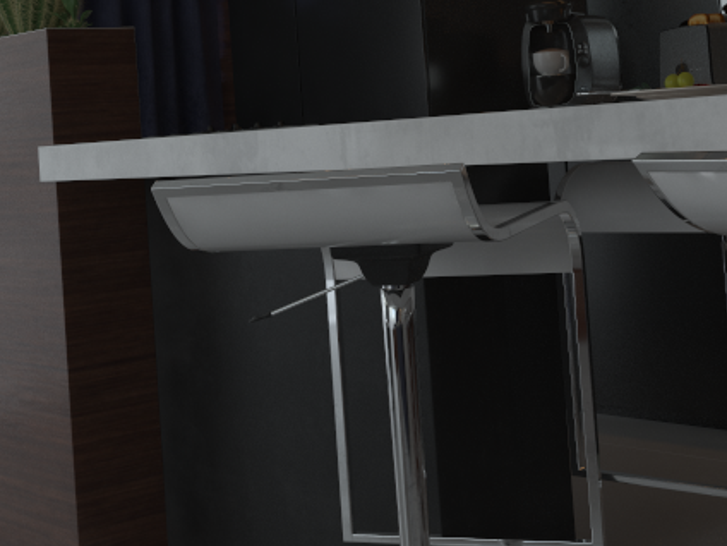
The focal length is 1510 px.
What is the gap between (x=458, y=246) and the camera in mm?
2047

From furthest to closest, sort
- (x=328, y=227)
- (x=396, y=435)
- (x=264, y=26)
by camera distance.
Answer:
(x=264, y=26) → (x=396, y=435) → (x=328, y=227)

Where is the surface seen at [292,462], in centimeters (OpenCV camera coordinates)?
(-11, 30, 249)

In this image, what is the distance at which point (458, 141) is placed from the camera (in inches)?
70.9

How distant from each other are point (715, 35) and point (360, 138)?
2.04 m

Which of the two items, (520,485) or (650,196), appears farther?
(520,485)

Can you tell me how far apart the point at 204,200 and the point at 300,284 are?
0.73 meters

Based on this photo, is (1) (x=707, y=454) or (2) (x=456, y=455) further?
(1) (x=707, y=454)

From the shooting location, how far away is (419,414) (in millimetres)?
1896

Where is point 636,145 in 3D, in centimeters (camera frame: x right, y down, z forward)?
(29, -13, 159)

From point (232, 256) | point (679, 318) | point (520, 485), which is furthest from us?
point (679, 318)

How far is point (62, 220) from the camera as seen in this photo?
8.70 ft

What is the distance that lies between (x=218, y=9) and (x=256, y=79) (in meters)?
0.31

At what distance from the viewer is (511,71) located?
434cm

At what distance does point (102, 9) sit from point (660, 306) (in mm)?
2009

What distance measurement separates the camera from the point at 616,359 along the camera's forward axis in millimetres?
3725

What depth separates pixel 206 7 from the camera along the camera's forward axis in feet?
16.0

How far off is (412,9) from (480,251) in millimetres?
2215

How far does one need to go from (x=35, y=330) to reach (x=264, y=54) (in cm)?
211

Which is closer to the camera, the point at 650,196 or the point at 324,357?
the point at 650,196

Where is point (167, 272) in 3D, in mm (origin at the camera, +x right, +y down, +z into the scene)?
(-348, -4, 2724)

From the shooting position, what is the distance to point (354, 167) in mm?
1958

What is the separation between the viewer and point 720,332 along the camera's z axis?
3468 millimetres
